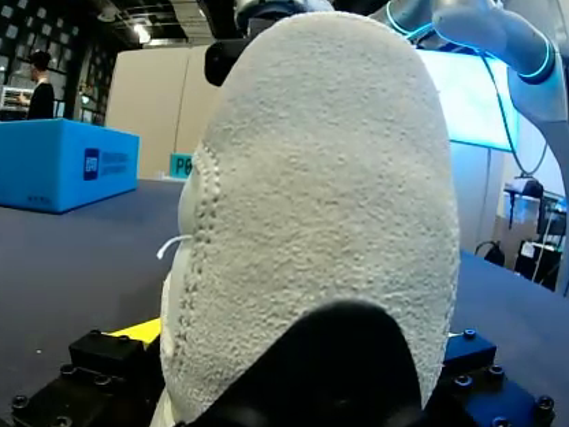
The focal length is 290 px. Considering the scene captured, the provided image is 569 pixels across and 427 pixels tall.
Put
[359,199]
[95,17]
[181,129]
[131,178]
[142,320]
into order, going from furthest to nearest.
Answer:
1. [95,17]
2. [181,129]
3. [131,178]
4. [142,320]
5. [359,199]

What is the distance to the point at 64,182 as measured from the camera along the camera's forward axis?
1.127 ft

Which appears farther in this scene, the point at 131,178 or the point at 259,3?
the point at 131,178

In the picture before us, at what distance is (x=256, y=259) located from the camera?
0.197 feet

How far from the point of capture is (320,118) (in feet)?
0.206

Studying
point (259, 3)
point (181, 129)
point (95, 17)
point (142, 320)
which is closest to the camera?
point (142, 320)

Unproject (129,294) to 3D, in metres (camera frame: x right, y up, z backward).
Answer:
(-0.107, -0.057, -0.174)

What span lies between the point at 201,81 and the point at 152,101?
48.6cm

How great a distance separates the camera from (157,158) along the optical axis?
232.6 centimetres

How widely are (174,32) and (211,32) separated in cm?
93.1

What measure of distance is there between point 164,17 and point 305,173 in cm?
654.6

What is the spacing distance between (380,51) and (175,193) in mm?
701

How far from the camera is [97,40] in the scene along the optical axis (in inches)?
173.02

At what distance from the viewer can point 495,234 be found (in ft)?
7.673

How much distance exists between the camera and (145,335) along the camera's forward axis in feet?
0.308

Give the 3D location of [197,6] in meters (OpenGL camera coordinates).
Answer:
(-1.647, 3.912, -4.264)

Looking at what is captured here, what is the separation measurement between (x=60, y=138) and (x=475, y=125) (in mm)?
2016

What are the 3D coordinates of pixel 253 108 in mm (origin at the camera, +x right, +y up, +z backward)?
(-7, 24, -64)

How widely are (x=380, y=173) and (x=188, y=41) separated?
656.4 centimetres

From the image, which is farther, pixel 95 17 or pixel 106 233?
pixel 95 17

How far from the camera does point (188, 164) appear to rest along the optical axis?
1719 millimetres

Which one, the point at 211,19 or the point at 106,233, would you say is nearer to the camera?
the point at 106,233

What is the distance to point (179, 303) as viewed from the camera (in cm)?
6.3
